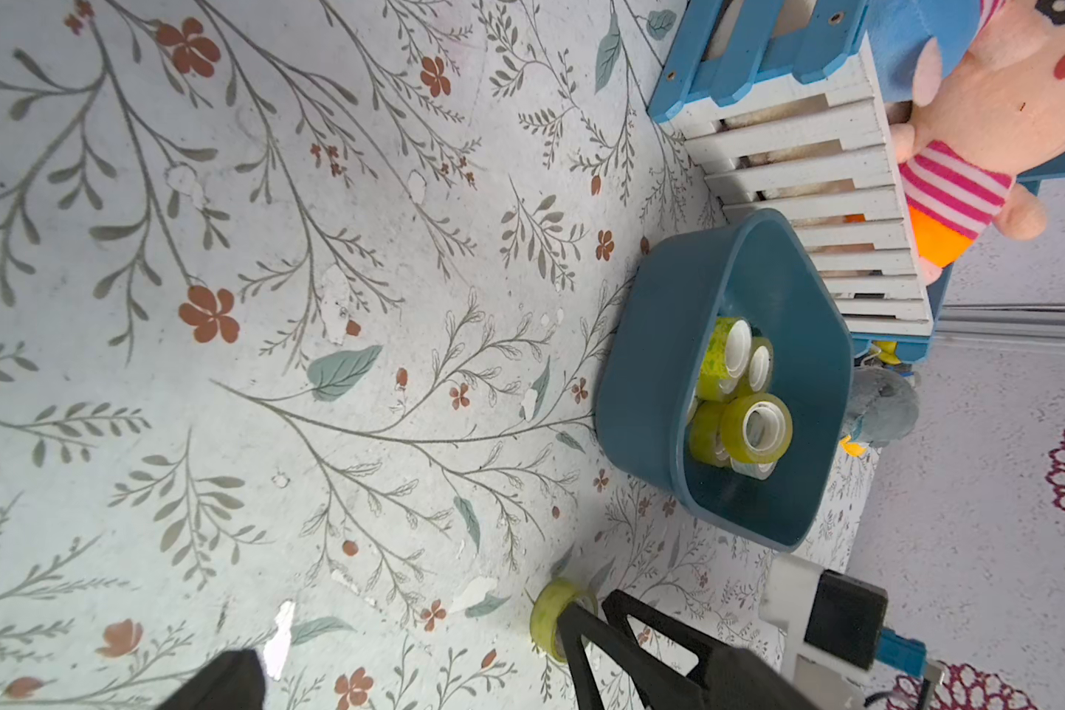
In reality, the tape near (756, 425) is 5.2 centimetres wide.
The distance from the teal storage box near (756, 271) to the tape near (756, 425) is 11.1 centimetres.
